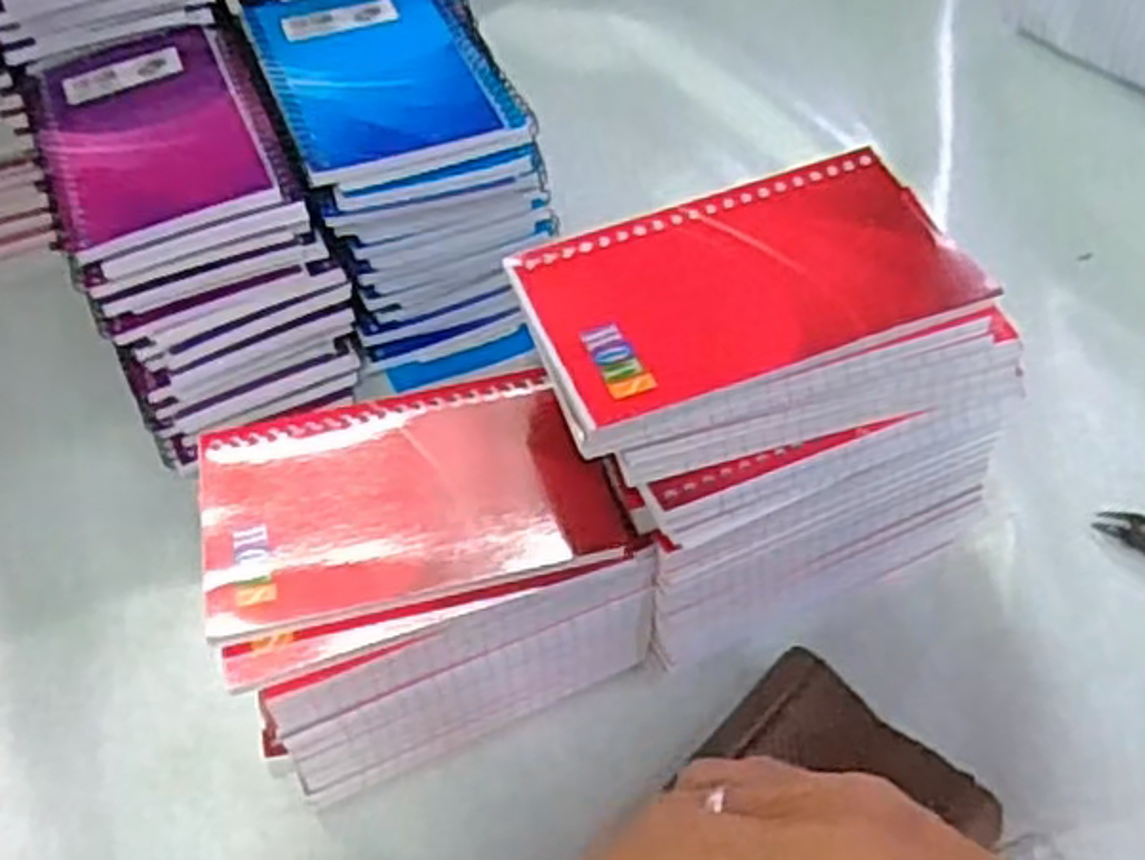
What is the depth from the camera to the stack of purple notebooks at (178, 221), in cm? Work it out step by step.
Opposite edges: (120, 40), (284, 416)
Physical span parallel to the image plane ~ 18.4 cm
Apparent span = sqrt((284 - 120)**2 + (416 - 40)**2) = 410 px
Focal length ~ 1180 px
Depth = focal length * physical span / apparent span = 1180 * 18.4 / 410 = 53.0 cm
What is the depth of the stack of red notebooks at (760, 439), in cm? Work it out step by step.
Opposite edges: (578, 453), (1001, 291)
Physical span parallel to the image plane ~ 15.9 cm
Apparent span = sqrt((1001 - 578)**2 + (453 - 291)**2) = 453 px
Depth = focal length * physical span / apparent span = 1180 * 15.9 / 453 = 41.4 cm
